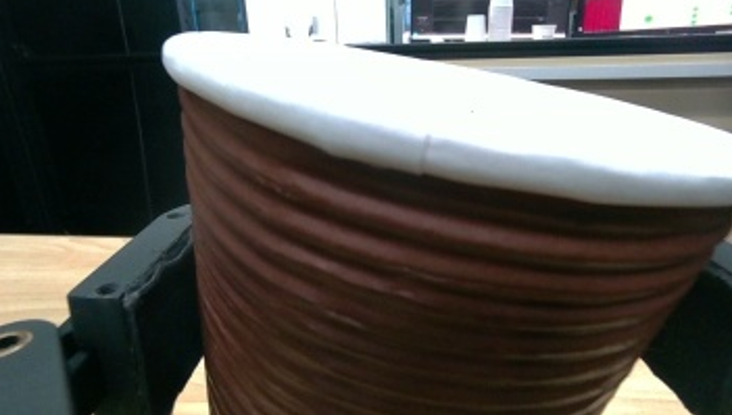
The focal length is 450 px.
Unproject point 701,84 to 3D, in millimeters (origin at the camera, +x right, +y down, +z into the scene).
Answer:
(995, -365, 1306)

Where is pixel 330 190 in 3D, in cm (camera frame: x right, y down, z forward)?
(-0.4, -0.2, 4.6)

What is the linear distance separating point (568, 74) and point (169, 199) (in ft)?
4.16

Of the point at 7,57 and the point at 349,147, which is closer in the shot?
the point at 349,147

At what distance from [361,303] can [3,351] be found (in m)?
0.05

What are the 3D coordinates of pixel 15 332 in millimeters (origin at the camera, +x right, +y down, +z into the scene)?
(-47, 17, 62)

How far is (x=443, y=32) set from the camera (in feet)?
5.61

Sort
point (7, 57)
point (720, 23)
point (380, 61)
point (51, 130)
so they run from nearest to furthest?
1. point (380, 61)
2. point (7, 57)
3. point (51, 130)
4. point (720, 23)

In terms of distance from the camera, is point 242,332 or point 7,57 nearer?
point 242,332

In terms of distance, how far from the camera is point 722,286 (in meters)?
0.07

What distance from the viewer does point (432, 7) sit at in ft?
5.54

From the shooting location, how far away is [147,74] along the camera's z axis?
1.28 metres

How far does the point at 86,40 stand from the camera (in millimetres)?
1234

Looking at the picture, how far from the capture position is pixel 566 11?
1662mm

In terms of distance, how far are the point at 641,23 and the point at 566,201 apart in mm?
1964

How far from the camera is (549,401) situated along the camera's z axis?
57mm

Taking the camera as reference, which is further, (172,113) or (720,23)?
(720,23)

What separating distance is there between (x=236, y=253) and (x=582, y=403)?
0.05 metres

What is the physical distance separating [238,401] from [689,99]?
1.64 m

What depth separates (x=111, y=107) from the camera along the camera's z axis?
1290mm

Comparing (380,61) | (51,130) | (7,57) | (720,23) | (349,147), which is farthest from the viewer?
(720,23)

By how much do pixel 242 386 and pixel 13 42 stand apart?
1.54m

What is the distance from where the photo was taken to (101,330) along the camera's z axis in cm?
6.4
